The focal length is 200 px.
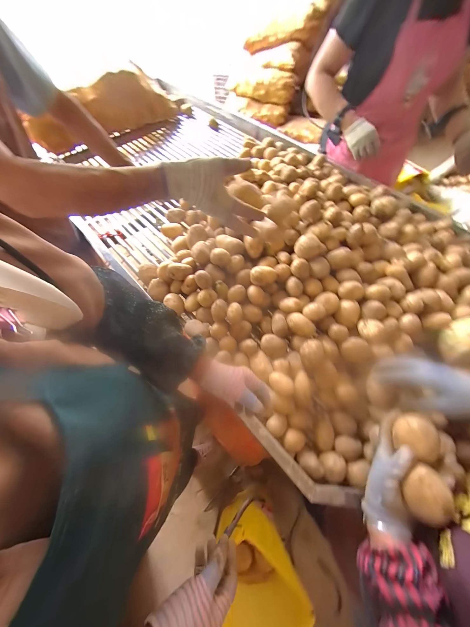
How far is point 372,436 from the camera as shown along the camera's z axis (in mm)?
446

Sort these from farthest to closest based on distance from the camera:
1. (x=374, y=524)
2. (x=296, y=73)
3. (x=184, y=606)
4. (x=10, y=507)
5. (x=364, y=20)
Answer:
(x=296, y=73), (x=364, y=20), (x=374, y=524), (x=184, y=606), (x=10, y=507)

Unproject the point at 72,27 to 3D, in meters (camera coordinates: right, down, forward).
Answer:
(-0.336, -0.593, 0.420)

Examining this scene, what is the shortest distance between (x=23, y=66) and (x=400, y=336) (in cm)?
117.6

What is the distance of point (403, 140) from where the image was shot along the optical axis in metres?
0.766

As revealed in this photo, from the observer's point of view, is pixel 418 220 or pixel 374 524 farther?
pixel 418 220

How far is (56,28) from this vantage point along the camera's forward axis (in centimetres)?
43.9

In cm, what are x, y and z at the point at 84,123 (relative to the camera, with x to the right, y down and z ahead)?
(-49.4, -62.5, 66.7)

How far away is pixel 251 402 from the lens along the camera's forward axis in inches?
14.13

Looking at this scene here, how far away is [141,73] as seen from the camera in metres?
0.988

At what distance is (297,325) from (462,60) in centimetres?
106.6

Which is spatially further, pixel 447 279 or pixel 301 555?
pixel 301 555

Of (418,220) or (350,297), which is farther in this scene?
(418,220)

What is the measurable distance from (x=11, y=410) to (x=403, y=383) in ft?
1.689

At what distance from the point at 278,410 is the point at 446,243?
733 mm

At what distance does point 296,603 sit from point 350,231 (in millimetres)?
880

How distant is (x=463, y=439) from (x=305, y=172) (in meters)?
0.877

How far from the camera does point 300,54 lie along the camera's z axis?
166.7 cm

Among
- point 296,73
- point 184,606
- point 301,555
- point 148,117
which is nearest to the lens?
point 184,606

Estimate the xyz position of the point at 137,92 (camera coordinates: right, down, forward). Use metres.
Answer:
(-0.411, -0.937, 0.858)

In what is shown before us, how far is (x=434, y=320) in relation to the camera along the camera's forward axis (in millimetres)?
523

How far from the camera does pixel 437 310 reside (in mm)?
518

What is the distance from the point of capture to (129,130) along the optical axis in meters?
1.034
